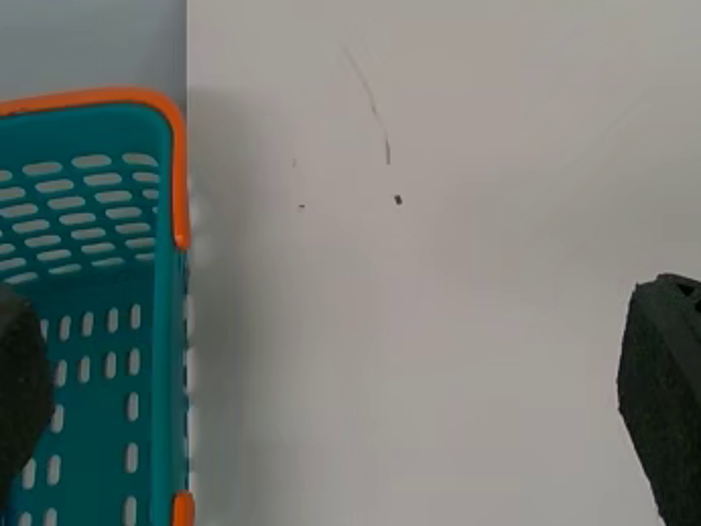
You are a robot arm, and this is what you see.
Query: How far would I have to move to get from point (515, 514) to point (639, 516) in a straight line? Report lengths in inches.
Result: 2 inches.
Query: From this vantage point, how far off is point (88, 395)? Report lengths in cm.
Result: 59 centimeters.
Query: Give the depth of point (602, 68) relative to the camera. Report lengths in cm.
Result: 49 centimeters.
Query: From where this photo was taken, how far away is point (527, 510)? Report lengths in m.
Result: 0.38 meters.
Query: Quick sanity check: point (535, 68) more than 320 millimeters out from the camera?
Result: Yes.
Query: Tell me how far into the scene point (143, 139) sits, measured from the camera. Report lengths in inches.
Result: 19 inches.
